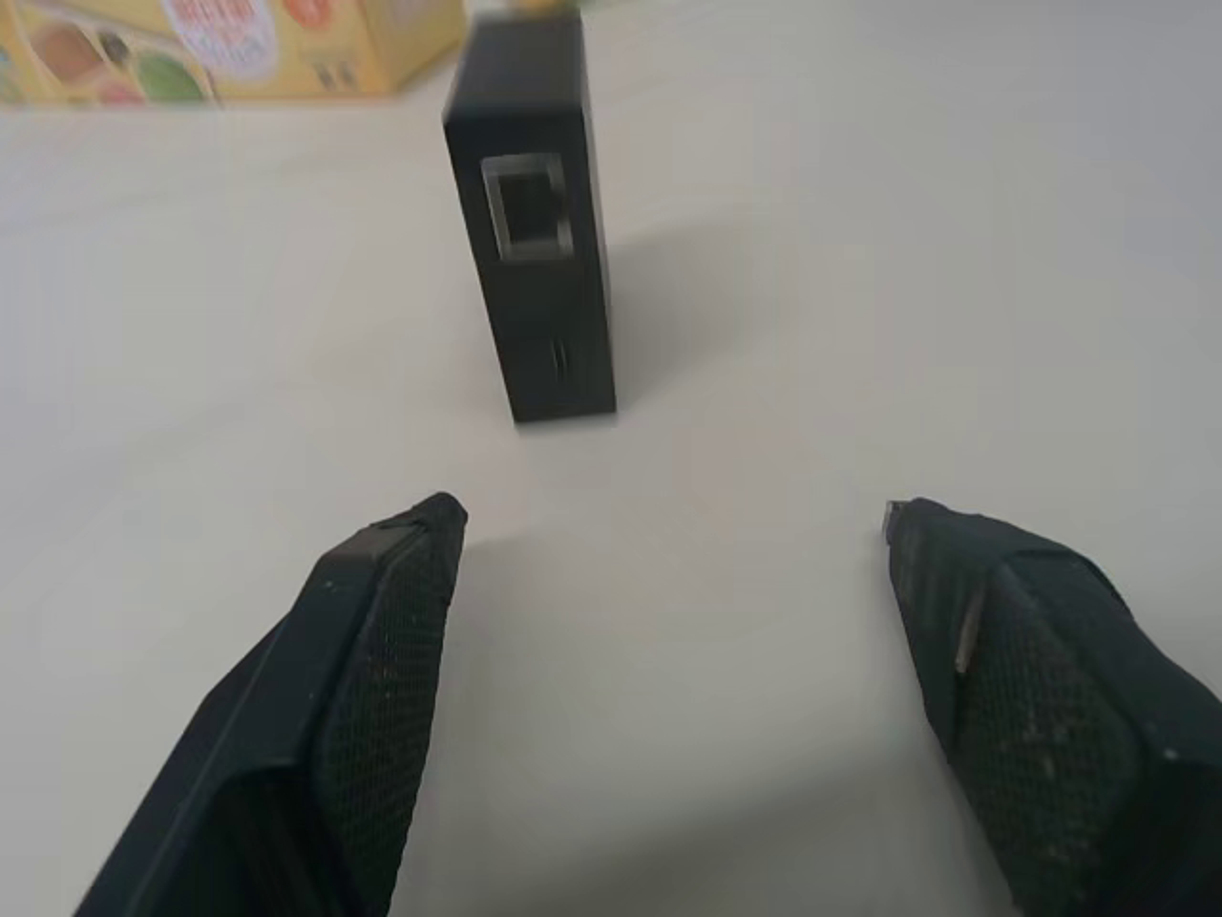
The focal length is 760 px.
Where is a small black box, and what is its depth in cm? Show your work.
Location: (520, 138)
Opposite edges: (466, 224), (597, 210)
Span in pixels = √((597 − 466)² + (224 − 210)²) = 132 px
Real span ≈ 1.9 cm
Distance = focal length × real span / span in pixels = 760 × 1.9 / 132 = 10.9 cm
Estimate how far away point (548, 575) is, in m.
0.11
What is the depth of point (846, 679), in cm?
9.4
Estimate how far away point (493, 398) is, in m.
0.15
